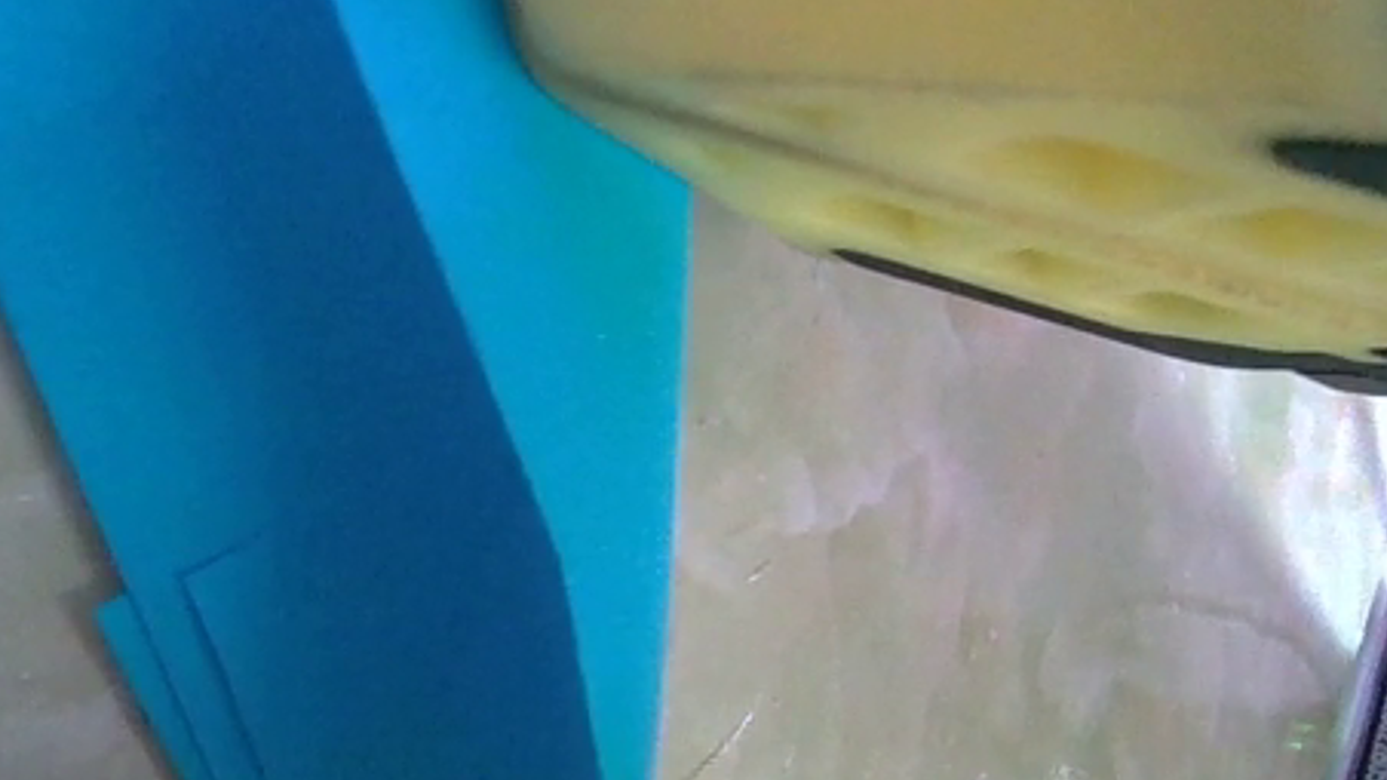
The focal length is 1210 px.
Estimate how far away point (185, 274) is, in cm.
6.7
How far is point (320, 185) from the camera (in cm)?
6.6
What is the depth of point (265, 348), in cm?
6.9
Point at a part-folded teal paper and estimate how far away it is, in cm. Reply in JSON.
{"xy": [357, 373], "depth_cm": 7.0}
